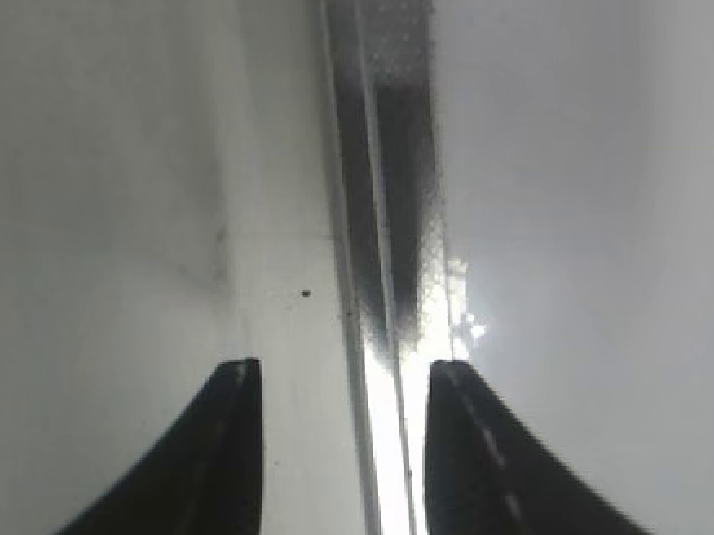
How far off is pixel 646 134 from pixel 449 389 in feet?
0.253

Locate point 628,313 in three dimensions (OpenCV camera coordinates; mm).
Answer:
(55, 9, 169)

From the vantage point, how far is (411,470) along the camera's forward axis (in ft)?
0.582

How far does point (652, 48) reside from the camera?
0.150m

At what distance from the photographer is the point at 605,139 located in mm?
155

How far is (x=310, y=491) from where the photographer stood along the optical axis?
179mm

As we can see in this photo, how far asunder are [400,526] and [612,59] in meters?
0.108

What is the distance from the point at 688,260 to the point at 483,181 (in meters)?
0.045

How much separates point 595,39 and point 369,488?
0.104 m

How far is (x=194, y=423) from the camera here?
0.097 meters

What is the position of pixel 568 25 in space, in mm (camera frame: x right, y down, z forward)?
(39, -45, 147)

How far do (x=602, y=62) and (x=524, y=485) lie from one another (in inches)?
3.66

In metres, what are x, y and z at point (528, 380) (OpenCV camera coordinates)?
(0.036, 0.023, 0.172)

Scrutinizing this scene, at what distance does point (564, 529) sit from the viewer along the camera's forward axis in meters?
0.078

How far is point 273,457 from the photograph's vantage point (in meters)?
0.175

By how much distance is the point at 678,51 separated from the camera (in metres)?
0.151

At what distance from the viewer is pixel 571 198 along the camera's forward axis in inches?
6.26

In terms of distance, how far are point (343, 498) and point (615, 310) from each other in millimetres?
70
